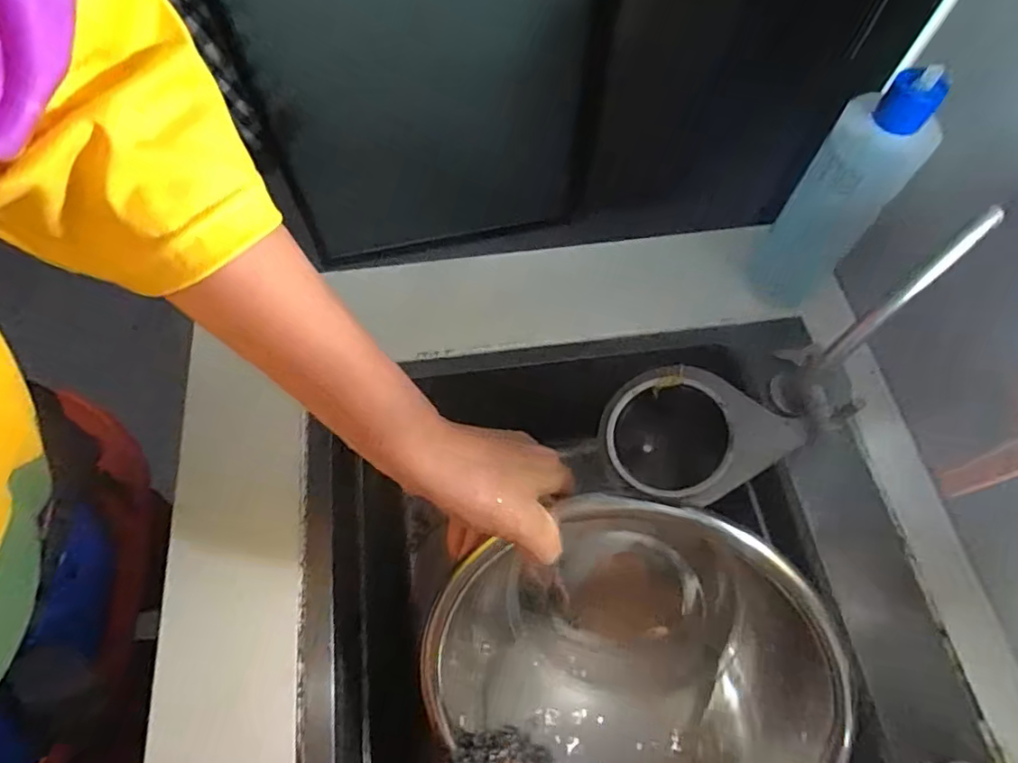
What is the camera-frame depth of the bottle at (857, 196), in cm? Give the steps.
Opposite edges: (943, 68), (754, 288)
Actual span across the line of sight: about 23.2 cm
Span in the image = sqrt((943 - 754)^2 + (288 - 68)^2) = 290 px
Focal length: about 570 px
Distance = focal length * actual span / span in the image = 570 * 23.2 / 290 = 45.6 cm
